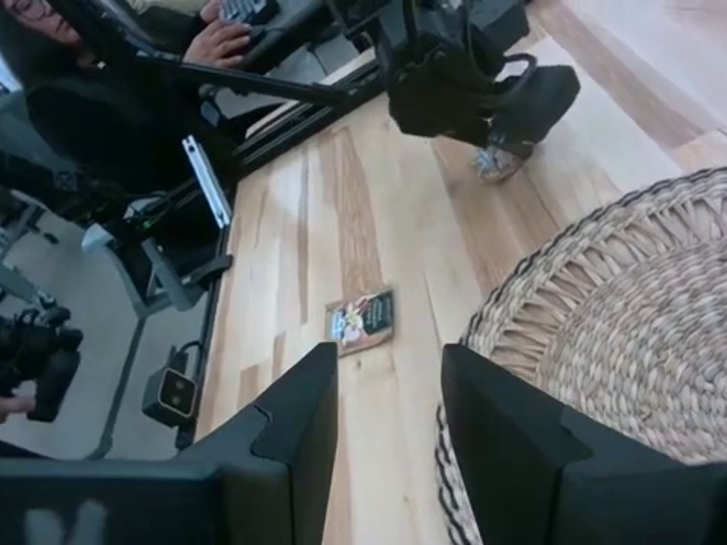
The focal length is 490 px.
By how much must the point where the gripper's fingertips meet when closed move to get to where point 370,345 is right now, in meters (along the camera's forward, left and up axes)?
(0.328, 0.001, -0.046)

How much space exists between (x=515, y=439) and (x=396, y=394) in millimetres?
334

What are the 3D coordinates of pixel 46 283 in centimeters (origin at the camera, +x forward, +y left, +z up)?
(369.3, 247.4, -8.9)

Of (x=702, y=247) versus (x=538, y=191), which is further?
(x=538, y=191)

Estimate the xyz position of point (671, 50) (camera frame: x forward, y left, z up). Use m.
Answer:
(0.466, -0.287, 0.207)

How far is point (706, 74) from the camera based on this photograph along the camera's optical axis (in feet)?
1.40

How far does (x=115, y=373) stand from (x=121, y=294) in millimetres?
658

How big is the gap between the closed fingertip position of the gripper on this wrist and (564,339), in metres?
0.27

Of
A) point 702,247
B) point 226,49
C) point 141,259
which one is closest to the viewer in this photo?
point 702,247

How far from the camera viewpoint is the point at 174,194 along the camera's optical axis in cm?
86.8

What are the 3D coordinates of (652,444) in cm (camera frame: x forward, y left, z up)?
(28.0, -16.2, -9.7)

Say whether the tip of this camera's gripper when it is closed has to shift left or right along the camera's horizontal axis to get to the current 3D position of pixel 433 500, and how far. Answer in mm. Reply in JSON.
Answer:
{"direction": "right", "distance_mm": 41}

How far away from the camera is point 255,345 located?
20.81 inches

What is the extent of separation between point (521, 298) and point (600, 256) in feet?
0.21

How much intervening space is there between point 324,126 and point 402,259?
36.2 centimetres

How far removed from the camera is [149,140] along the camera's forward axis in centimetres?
88.9

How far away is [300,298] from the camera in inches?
21.04

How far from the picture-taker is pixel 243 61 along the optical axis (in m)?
1.03

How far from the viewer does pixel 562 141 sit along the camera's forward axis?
0.47 metres

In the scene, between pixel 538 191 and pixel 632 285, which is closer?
pixel 632 285

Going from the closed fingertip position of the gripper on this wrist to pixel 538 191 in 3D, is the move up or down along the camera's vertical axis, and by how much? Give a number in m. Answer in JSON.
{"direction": "up", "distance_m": 0.092}

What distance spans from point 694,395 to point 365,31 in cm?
30.5

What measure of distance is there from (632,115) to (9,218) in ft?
15.12

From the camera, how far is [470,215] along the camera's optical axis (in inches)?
18.70

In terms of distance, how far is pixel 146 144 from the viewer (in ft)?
2.92

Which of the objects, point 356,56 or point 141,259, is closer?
point 356,56

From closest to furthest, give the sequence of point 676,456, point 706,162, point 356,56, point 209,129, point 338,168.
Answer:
point 676,456 < point 706,162 < point 338,168 < point 209,129 < point 356,56
